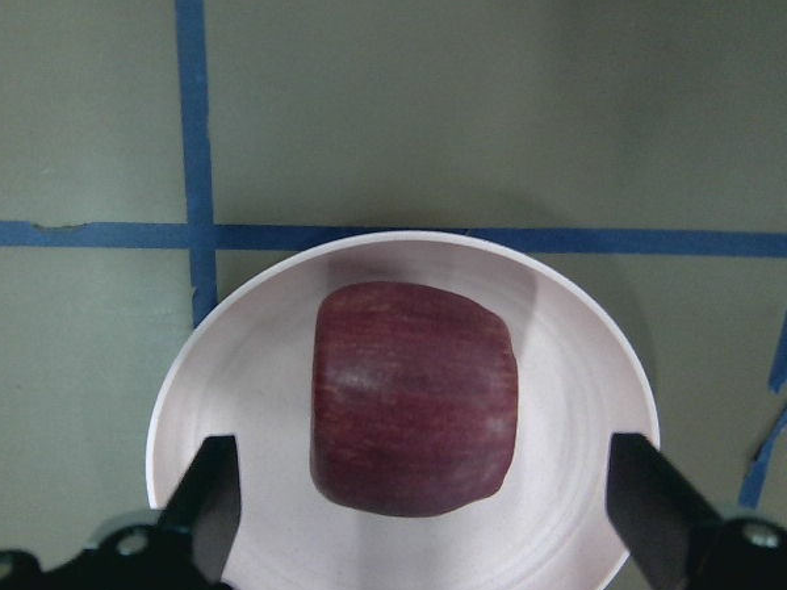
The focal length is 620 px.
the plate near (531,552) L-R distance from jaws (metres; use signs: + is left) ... -0.05
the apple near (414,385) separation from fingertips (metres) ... 0.02
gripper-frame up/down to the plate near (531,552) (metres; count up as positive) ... -0.09
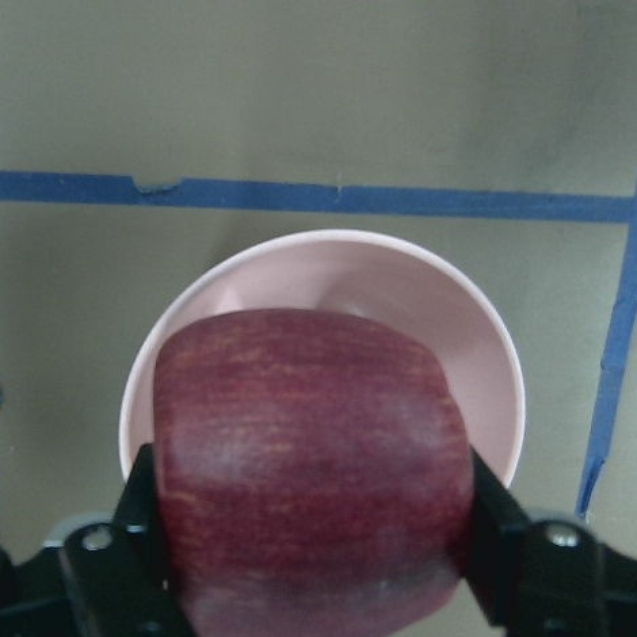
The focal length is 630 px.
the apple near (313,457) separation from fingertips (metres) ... 0.04
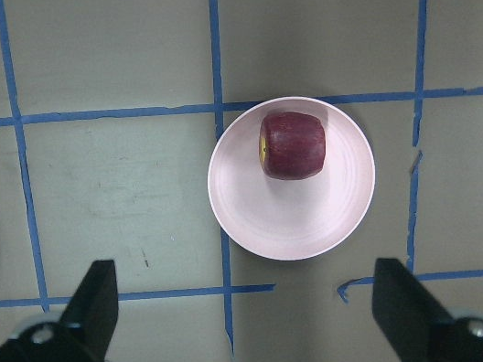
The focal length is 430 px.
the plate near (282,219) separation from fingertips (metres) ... 0.38
